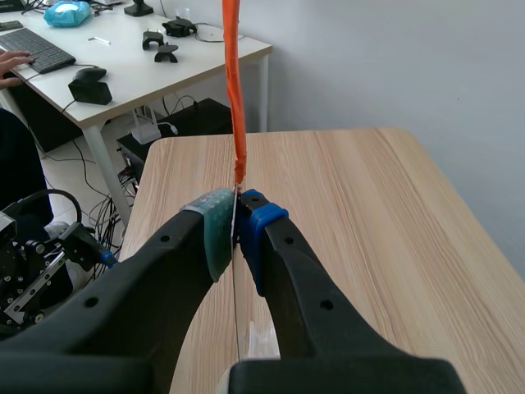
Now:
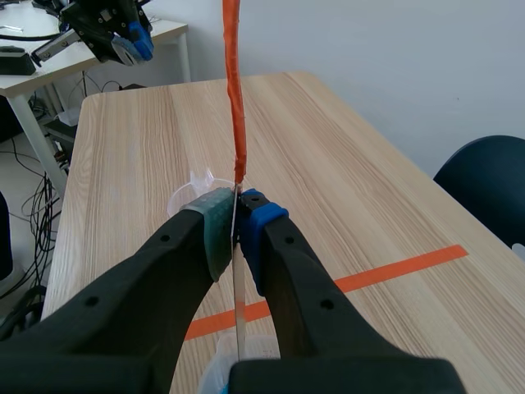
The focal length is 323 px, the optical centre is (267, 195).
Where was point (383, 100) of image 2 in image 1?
[496, 166]
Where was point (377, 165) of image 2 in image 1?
[498, 311]
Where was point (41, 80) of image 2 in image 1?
[115, 111]
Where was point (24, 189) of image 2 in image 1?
[96, 187]
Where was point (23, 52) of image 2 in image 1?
[103, 78]
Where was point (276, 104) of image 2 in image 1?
[365, 179]
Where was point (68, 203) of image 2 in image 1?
hidden
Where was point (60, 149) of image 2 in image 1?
[129, 165]
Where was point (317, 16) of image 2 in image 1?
[426, 56]
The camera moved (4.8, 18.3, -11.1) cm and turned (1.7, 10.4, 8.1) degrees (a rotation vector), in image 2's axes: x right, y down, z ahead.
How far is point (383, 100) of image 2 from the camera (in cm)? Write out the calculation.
Match in image 1: (496, 166)
Lens distortion: small
Corrected for the turn = (496, 166) rotated by (-1.7, -10.4, -8.1) degrees = (412, 153)
Parallax in y = 153 - 100 = 53 px
Pixels from centre = 153 - 195 = -42 px
Depth = (focal length · move down - pixels from centre · move ahead) / parallax = (323 · 18.3 - (-42) · (-11.1)) / 53 = (5910.9 - 466.2) / 53 = 5444.7 / 53 = 102.7 cm
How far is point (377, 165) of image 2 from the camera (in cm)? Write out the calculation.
Match in image 1: (498, 311)
Lens distortion: small
Corrected for the turn = (498, 311) rotated by (-1.7, -10.4, -8.1) degrees = (433, 282)
Parallax in y = 282 - 165 = 117 px
Pixels from centre = 282 - 195 = 87 px
Depth = (focal length · move down - pixels from centre · move ahead) / parallax = (323 · 18.3 - 87 · (-11.1)) / 117 = (5910.9 - (-965.7)) / 117 = 6876.6 / 117 = 58.8 cm
